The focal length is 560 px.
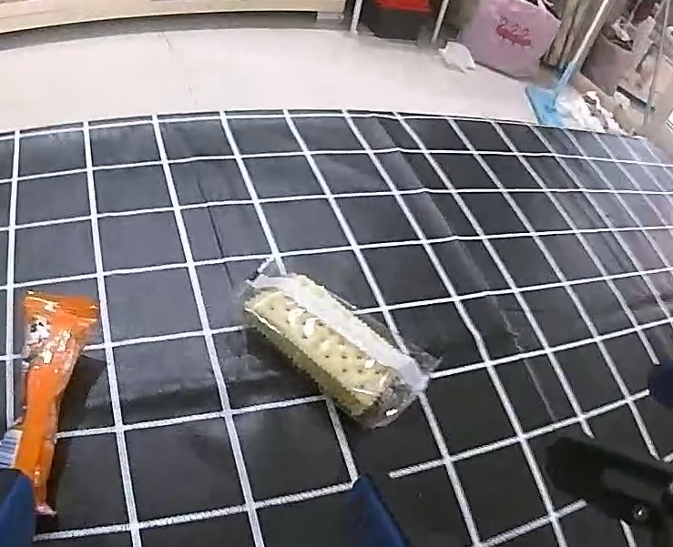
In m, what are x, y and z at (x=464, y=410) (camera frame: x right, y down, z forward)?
(0.069, 0.068, 0.280)

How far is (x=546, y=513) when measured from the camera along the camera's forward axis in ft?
0.826

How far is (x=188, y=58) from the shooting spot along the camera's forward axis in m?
1.262

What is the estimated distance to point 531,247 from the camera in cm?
38.4

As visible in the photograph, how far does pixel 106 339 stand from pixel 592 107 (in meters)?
1.765

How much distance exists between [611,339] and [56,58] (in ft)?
4.305

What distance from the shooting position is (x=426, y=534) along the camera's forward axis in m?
0.089

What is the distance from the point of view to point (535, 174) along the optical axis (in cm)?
45.2

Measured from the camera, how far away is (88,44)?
1237 millimetres

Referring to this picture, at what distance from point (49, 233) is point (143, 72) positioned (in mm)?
1041

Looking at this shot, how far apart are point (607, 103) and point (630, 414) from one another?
1.723 m

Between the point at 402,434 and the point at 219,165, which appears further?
the point at 219,165

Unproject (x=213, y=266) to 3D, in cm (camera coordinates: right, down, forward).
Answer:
(-6.7, -0.4, 29.9)

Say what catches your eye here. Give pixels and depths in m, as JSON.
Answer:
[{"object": "cracker pack", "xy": [331, 353], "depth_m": 0.261}, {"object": "mat", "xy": [499, 228], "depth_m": 0.386}, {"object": "orange pack", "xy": [45, 388], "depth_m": 0.198}]

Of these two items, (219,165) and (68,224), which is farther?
(219,165)

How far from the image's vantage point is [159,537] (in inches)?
7.81

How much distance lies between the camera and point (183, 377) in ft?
0.820

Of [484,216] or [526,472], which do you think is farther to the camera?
[484,216]
